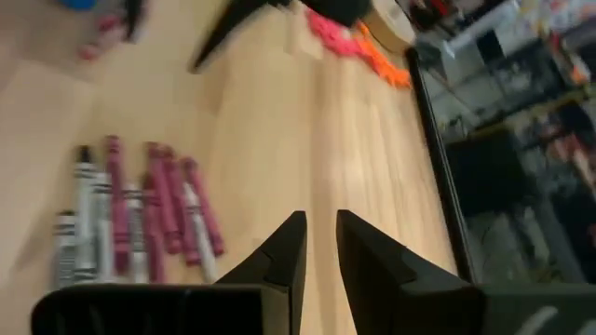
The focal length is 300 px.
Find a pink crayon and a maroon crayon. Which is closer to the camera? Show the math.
Pink crayon: pixel (193, 176), depth ≈ 23.2 cm
Maroon crayon: pixel (170, 231), depth ≈ 20.5 cm
Comparison: 20.5 < 23.2
Closer to the camera: maroon crayon
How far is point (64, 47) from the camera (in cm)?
21.4
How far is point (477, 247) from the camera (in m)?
2.307
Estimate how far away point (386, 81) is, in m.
0.537
